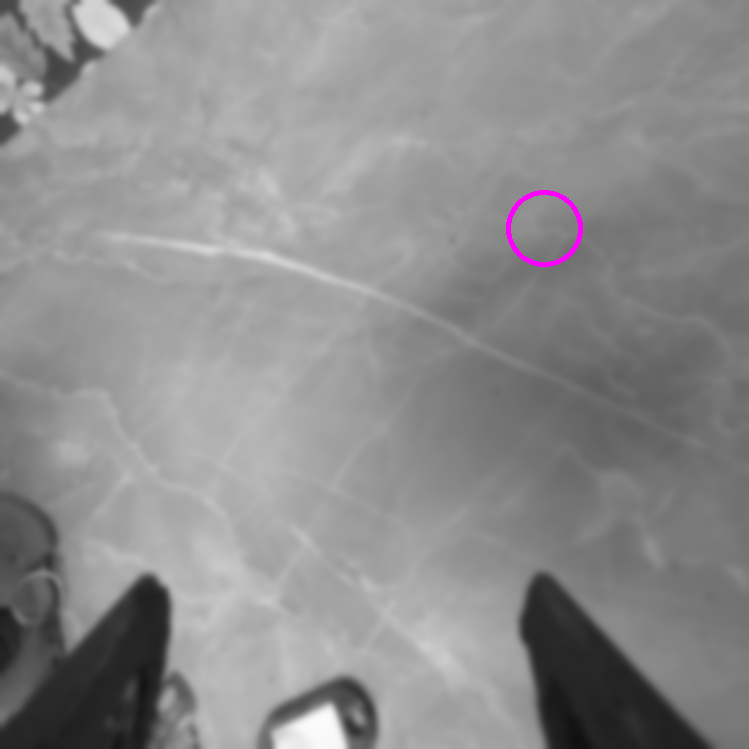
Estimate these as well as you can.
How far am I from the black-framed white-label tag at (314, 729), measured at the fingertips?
0.111m

